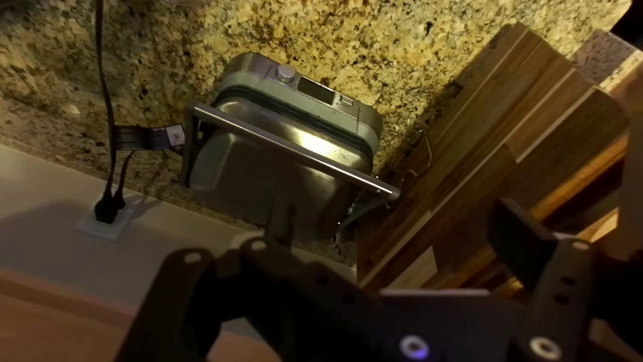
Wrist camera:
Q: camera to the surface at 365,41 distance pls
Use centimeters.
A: 61.6
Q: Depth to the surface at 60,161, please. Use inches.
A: 27.5
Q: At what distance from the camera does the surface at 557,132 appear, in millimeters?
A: 404
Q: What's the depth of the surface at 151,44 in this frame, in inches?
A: 25.4
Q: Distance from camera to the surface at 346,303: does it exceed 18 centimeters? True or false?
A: False
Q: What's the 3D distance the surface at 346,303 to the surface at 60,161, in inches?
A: 31.4
